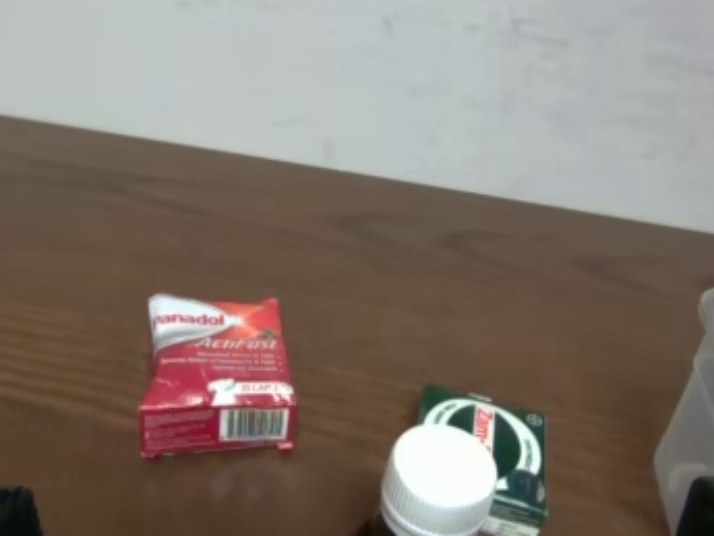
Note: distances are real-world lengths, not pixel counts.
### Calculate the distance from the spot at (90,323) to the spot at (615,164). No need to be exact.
0.44 m.

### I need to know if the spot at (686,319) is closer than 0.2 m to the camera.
No.

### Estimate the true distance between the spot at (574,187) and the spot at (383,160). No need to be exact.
0.17 m.

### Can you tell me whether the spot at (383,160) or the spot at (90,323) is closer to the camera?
The spot at (90,323).

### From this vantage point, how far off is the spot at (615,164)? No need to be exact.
0.58 m.

